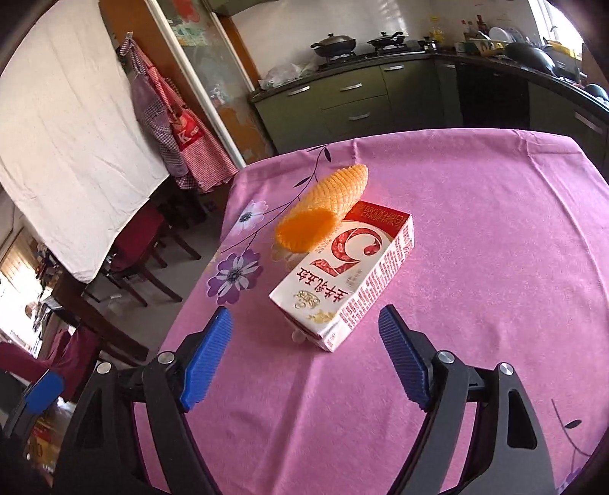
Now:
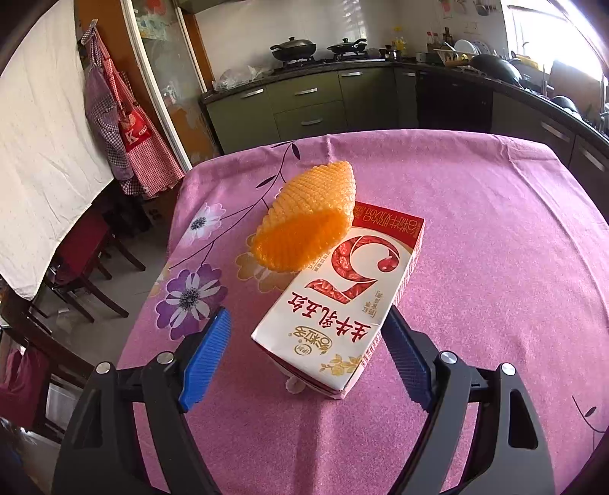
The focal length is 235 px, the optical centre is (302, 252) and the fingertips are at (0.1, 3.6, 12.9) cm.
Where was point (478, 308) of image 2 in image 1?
[458, 293]
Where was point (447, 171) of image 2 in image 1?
[460, 168]
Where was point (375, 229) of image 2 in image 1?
[368, 223]
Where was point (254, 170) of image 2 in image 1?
[293, 171]
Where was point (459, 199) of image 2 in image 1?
[465, 194]
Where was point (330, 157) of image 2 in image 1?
[356, 158]
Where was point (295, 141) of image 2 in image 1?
[328, 145]
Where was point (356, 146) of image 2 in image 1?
[378, 149]
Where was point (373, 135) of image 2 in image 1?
[393, 138]
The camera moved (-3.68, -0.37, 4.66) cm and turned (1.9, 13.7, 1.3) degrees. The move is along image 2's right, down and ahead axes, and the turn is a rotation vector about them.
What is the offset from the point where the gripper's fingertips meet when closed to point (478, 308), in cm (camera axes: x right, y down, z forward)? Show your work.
In image 1: (458, 293)
Lens distortion: too large to triangulate
Depth by eye ~ 11.9 cm
Right of the camera ~ 11.5 cm
Down from the camera ~ 3.7 cm
Offset = (right, down, depth) - fingertips = (11.5, 3.7, 11.9) - (0.1, 3.6, 12.9) = (11.4, 0.1, -1.0) cm
If I closed now, would that point be between the fingertips? no
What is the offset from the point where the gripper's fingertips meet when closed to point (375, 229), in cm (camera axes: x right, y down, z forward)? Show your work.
In image 1: (368, 223)
Lens distortion: small
Without the rotation = (368, 223) rotated by (-1.9, -13.7, -1.3) degrees = (309, 231)
Shift in x = 309 - 375 = -66 px
Pixels from centre = 309 - 302 = 7 px
Depth = (focal length * move right - pixels from centre * move ahead) / shift = (235 * (-3.68) - 7 * 4.66) / (-66) = (-864.8 - 32.62) / (-66) = -897.42 / (-66) = 13.6 cm
Right of the camera ~ 4.4 cm
Down from the camera ~ -1.3 cm
Offset = (right, down, depth) - fingertips = (4.4, -1.3, 13.6) - (0.1, 3.6, 12.9) = (4.3, -4.9, 0.7) cm
If I closed now, would that point be between the fingertips? no
